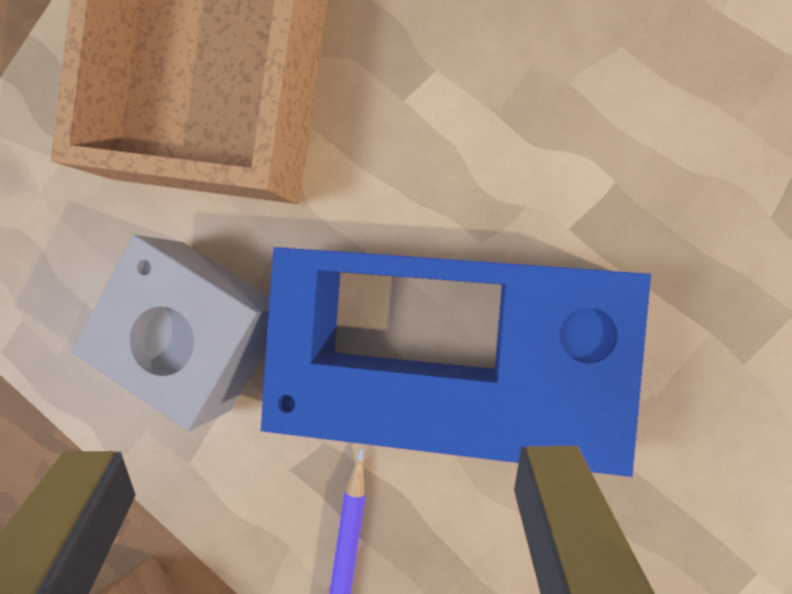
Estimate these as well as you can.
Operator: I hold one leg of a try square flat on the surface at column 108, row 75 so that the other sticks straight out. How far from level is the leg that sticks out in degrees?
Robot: 0
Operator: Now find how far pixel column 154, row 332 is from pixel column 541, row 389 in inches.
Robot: 6.2
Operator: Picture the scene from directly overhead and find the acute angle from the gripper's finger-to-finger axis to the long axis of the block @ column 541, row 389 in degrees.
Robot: 5
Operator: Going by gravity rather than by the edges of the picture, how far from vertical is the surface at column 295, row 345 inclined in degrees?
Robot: 90
